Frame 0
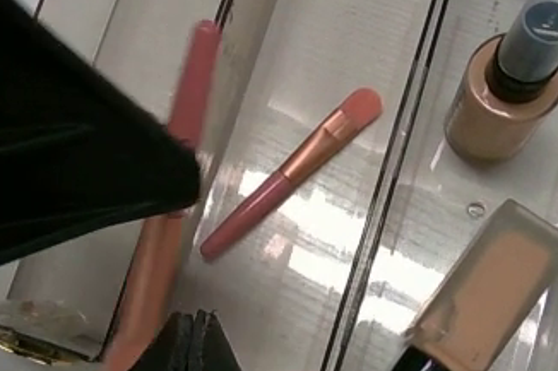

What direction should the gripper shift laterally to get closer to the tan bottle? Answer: Right.
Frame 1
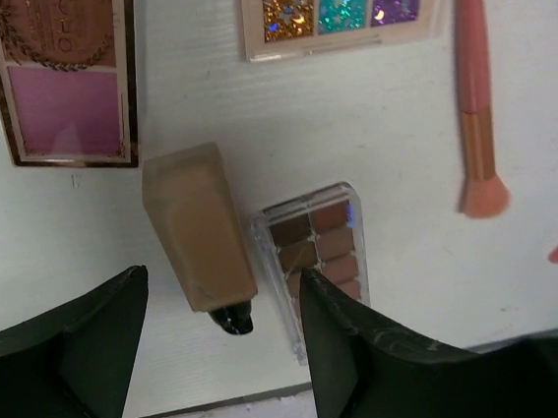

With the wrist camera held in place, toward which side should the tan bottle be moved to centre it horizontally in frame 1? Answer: Right.
